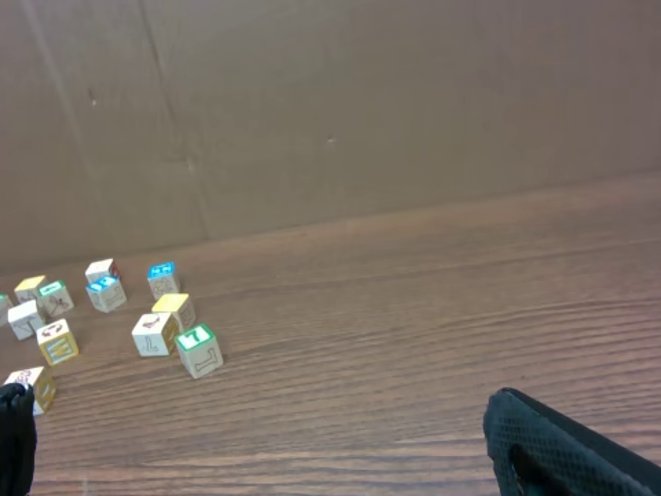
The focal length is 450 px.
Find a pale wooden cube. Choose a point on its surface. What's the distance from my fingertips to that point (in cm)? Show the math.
Where the fingertips would meet: at (271, 410), depth: about 9.5 cm
Pale wooden cube: at (198, 345), depth: about 38.2 cm
Forward = object depth - fingertip depth = 38.2 - 9.5 = 28.7 cm
Right of the fingertips: about -6.3 cm
Down from the fingertips: about 5.0 cm
Distance = sqrt(forward^2 + right^2 + down^2) = sqrt(28.7^2 + (-6.3)^2 + 5.0^2) = 29.8 cm
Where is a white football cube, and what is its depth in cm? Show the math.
Position in the image: (156, 329)
Edge pixels: (154, 313), (154, 356)
Apparent size = 356 - 313 = 43 px
Actual size: about 4.0 cm
Distance from the camera = focal length * actual size / apparent size = 450 * 4.0 / 43 = 41.9 cm
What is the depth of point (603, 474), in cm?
6.7
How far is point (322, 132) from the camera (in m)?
0.577
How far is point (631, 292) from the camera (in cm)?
37.5
